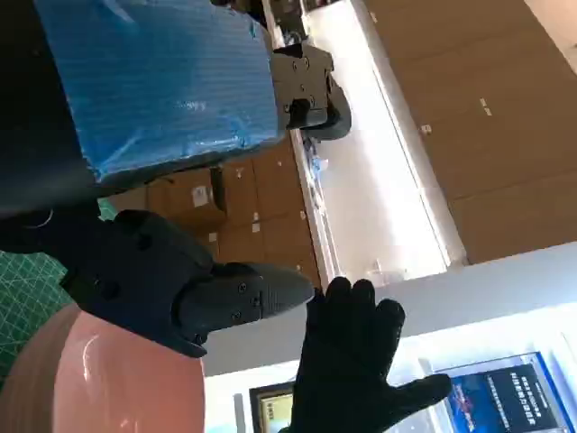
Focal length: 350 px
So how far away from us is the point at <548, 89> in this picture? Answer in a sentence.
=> It's roughly 6.0 feet from the lens.
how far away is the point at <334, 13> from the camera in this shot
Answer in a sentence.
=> The depth is 9.1 feet.
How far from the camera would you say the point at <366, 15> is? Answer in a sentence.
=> It's 8.0 feet away.
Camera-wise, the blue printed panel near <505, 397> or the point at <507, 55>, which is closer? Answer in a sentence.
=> The blue printed panel near <505, 397> is the nearer one.
